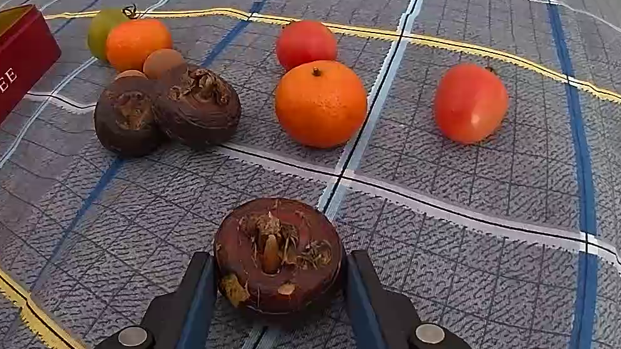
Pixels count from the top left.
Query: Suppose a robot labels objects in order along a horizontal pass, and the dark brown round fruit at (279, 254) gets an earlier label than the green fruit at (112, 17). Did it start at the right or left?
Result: right
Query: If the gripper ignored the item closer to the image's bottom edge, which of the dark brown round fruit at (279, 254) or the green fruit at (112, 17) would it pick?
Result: the green fruit
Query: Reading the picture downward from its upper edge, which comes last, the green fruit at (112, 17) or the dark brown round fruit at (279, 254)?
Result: the dark brown round fruit
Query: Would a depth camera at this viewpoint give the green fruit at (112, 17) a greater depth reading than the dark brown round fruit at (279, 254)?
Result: yes
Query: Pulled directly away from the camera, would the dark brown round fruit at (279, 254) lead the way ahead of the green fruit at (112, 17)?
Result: no
